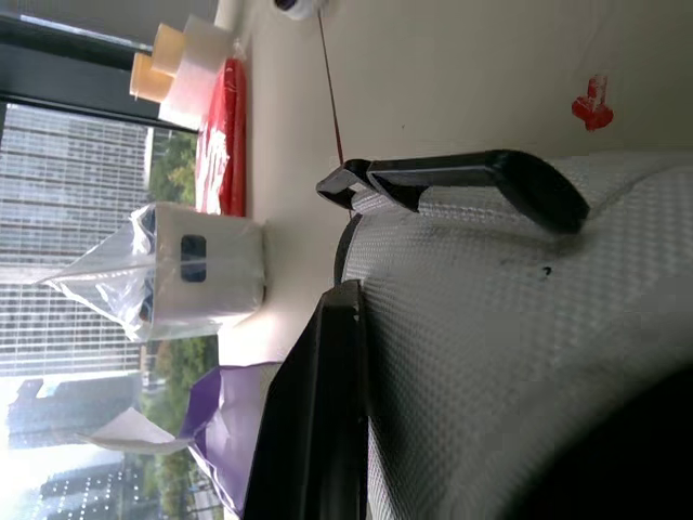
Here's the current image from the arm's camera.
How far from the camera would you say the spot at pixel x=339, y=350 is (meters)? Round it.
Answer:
0.07
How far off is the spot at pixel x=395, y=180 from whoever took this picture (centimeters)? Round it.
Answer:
8
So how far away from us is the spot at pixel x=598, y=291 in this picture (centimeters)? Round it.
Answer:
6
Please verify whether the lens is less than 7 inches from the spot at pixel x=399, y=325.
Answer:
Yes.
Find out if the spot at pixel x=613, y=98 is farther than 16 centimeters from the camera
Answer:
No.
